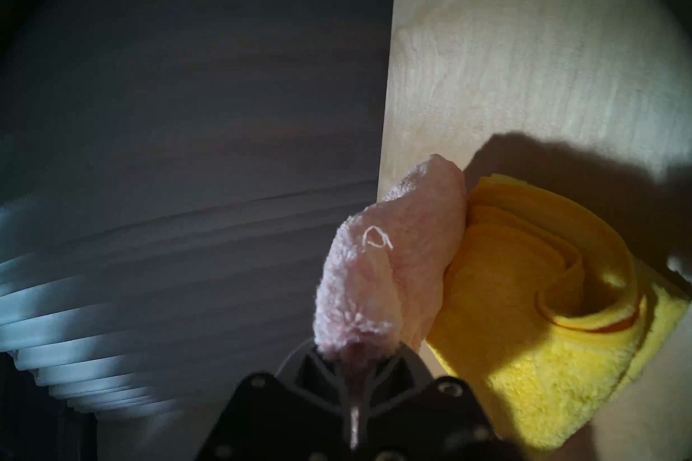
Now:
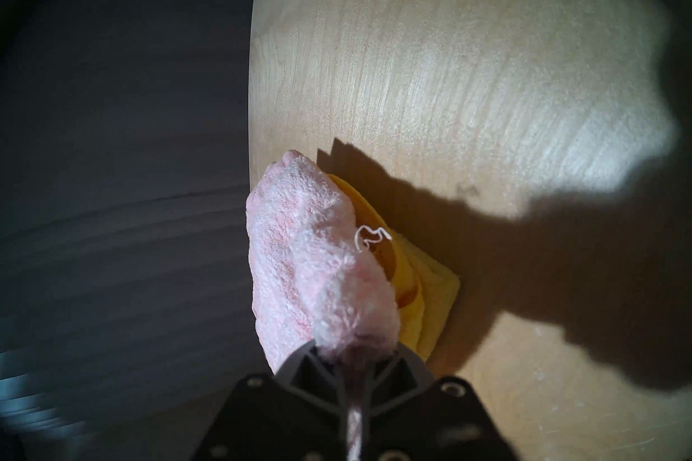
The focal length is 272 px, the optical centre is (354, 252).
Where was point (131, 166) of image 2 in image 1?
[246, 167]
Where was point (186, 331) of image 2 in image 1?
[287, 320]
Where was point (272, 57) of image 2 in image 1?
[427, 49]
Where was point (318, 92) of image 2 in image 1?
[506, 85]
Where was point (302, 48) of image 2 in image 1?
[480, 38]
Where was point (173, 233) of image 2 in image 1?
[283, 229]
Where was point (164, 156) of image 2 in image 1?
[277, 157]
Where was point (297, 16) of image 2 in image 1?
[471, 5]
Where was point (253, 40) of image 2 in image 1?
[396, 32]
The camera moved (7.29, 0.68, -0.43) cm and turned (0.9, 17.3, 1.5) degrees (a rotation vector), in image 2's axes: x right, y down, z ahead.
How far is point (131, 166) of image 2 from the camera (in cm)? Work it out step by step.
Same point in image 1: (246, 167)
Lens distortion: too large to triangulate
Depth by eye ≈ 73.7 cm
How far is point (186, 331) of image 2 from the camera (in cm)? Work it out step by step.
Same point in image 1: (287, 320)
Lens distortion: too large to triangulate
Depth by eye ≈ 134.9 cm
